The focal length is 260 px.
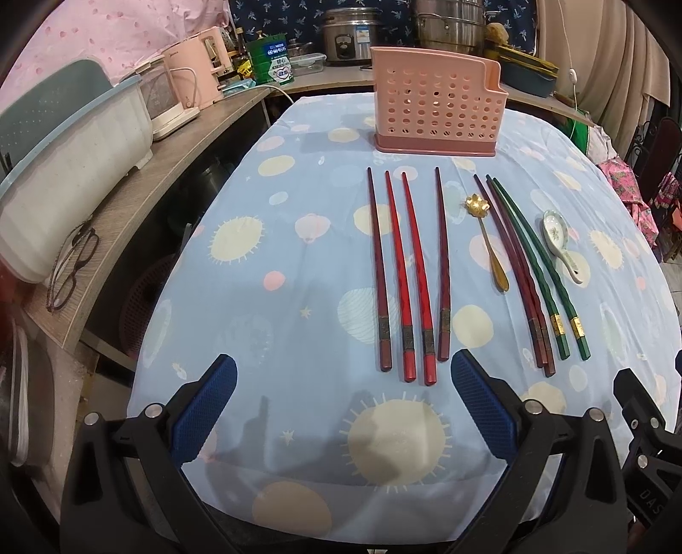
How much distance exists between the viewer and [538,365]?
0.486 feet

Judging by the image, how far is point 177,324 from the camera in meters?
0.205

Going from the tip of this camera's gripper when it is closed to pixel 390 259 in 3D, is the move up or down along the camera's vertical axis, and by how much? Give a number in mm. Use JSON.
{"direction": "up", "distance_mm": 49}

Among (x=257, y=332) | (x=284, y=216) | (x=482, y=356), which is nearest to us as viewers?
(x=482, y=356)

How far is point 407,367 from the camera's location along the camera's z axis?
0.164 meters

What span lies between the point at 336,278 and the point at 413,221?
0.095 m

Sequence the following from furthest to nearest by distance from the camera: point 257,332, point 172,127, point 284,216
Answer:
point 172,127 > point 284,216 > point 257,332

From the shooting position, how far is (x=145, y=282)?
52.4 cm

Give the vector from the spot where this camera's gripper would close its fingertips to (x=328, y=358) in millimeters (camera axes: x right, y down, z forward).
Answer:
(-9, 22, 46)

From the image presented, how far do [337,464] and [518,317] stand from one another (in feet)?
0.568

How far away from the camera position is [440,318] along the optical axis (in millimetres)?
185

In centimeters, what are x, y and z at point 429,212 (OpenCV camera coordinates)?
(9.0, -6.6, 25.2)

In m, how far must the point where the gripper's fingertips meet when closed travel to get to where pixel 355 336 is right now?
0.056

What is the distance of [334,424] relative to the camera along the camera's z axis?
0.489 ft

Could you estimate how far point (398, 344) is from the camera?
177mm

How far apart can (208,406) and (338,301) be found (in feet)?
0.444

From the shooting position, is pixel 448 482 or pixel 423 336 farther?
pixel 423 336

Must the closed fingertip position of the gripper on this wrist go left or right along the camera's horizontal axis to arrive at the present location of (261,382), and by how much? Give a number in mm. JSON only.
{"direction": "left", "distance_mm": 57}

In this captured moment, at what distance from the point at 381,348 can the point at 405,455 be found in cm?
7.6

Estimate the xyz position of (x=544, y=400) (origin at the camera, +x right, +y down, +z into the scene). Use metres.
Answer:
(0.148, 0.091, 0.133)

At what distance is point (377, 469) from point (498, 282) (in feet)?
0.556

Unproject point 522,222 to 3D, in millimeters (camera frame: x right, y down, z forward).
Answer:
(197, -59, 232)

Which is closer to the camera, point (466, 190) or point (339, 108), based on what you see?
point (466, 190)

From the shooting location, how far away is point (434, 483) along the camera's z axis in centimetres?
11.7

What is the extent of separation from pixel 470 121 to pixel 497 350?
0.290 meters

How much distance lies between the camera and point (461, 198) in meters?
0.262

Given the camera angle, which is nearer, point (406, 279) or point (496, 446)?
point (496, 446)
